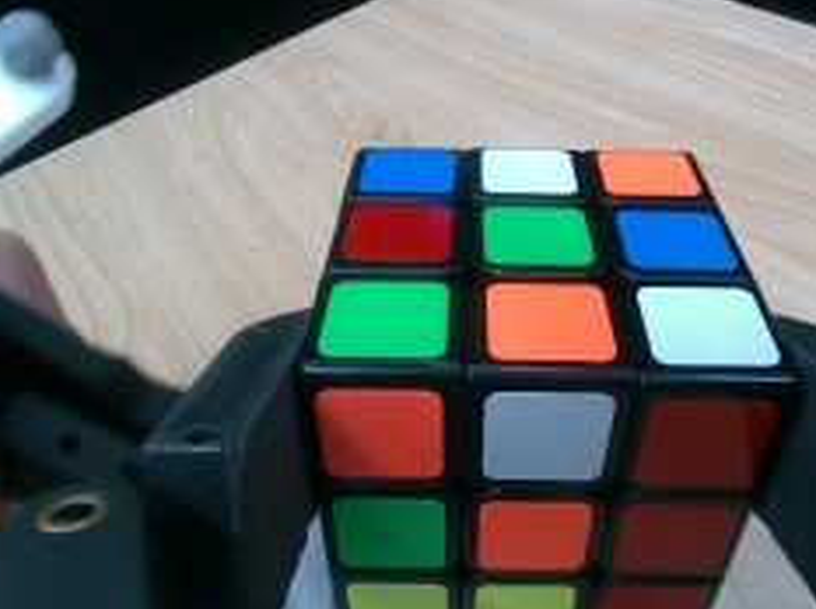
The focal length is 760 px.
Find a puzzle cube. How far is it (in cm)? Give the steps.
Position in the image: (548, 383)
Opposite edges: (302, 393), (796, 393)
Span in pixels = 796 - 302 = 494 px
Real span ≈ 5.1 cm
Distance from the camera = focal length * real span / span in pixels = 760 * 5.1 / 494 = 7.8 cm
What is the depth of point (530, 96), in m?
0.376
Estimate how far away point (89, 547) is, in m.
0.058
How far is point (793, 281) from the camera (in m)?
0.265
